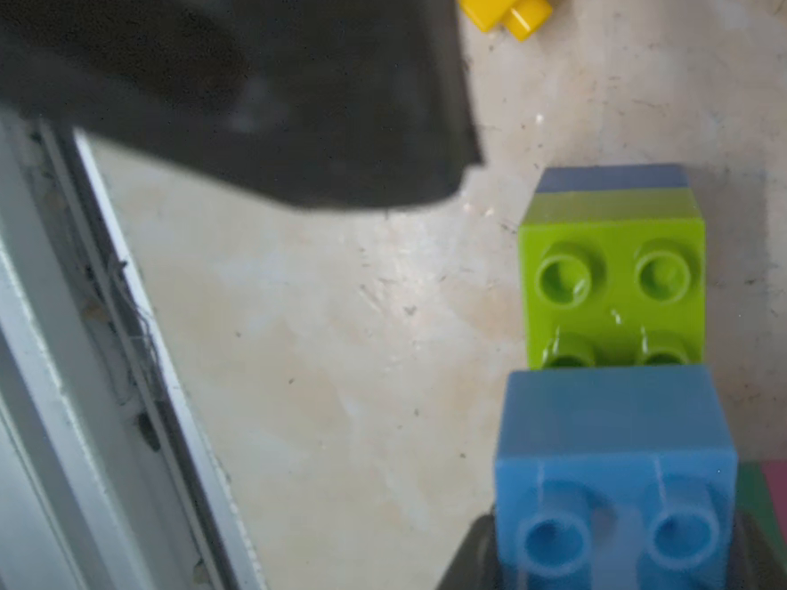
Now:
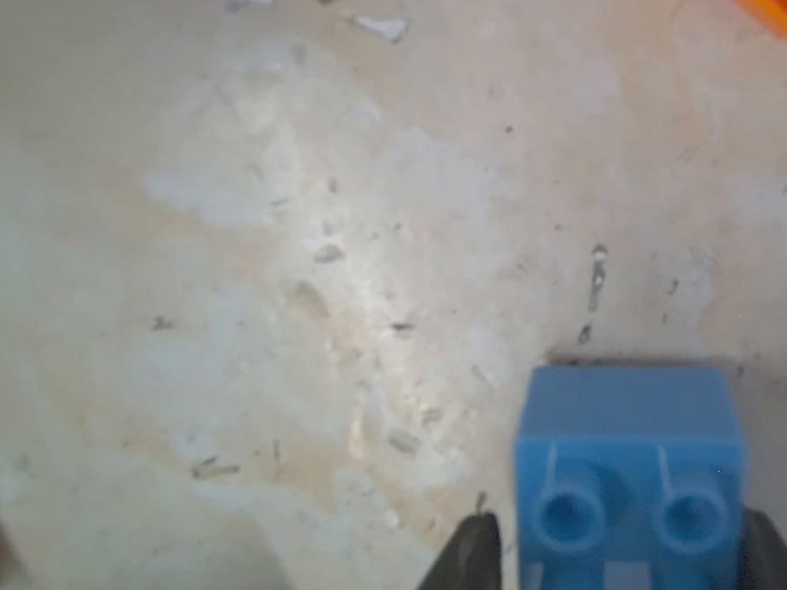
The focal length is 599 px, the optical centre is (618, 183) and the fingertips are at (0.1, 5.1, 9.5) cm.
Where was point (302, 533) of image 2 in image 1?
[774, 70]
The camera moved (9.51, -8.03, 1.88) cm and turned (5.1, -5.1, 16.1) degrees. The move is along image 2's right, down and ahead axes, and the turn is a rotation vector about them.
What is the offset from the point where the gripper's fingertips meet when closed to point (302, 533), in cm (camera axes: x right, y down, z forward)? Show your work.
Same point in image 1: (774, 70)
Lens distortion: small
Without the rotation = (774, 70) rotated by (-5.1, 5.1, -16.1) degrees = (798, 75)
Shift in x = 798 - 302 = 496 px
Pixels from centre = 798 - 618 = 180 px
Depth = (focal length * move right - pixels from centre * move ahead) / shift = (599 * 9.51 - 180 * 1.88) / 496 = (5696.49 - 338.4) / 496 = 5358.09 / 496 = 10.8 cm
Right of the camera: about -5.7 cm
Down from the camera: about 5.9 cm
From the fingertips = (right, down, depth) - fingertips = (-5.7, 5.9, 10.8) - (0.1, 5.1, 9.5) = (-5.8, 0.8, 1.3) cm
If I closed now, would that point be between the fingertips? no
